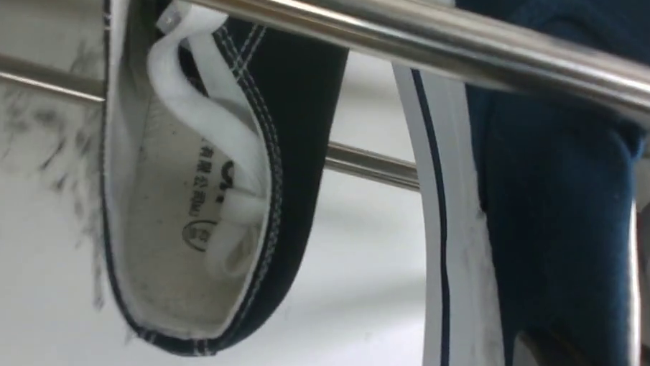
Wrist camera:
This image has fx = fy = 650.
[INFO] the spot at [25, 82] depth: 333 millimetres
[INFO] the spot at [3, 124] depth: 329 millimetres
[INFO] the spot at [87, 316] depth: 322 millimetres
